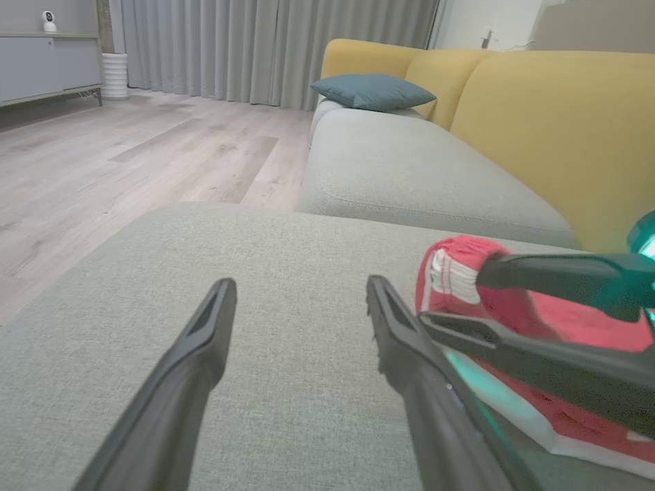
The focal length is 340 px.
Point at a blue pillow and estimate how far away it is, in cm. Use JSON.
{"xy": [377, 91], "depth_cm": 159.2}
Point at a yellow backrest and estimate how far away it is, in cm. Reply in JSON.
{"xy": [588, 120], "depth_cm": 72.2}
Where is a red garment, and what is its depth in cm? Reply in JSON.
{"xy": [572, 328], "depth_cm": 25.6}
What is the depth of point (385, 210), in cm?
64.5
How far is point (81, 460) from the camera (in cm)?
18.5
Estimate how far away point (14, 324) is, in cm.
27.9
